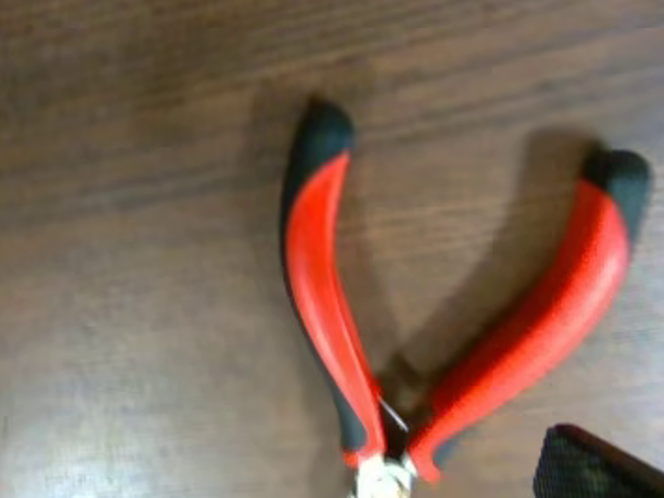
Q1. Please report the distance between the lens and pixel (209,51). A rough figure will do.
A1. 12 cm

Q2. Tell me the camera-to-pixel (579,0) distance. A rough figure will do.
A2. 12 cm

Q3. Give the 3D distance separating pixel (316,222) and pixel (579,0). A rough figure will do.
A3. 7 cm

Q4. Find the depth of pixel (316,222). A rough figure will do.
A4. 13 cm

